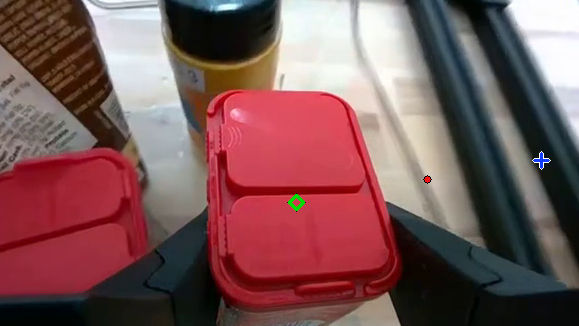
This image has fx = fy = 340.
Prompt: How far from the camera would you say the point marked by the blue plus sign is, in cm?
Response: 23

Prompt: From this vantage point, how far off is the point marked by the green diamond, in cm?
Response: 8

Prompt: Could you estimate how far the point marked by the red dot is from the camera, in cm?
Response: 22

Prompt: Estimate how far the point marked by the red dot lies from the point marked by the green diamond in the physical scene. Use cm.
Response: 16

